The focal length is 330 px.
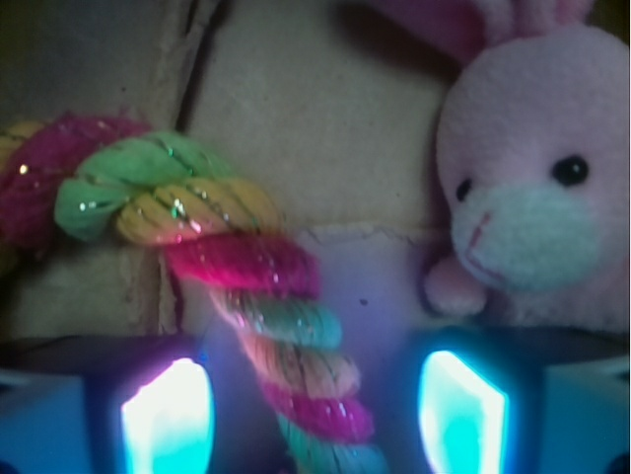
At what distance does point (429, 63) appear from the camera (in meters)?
0.090
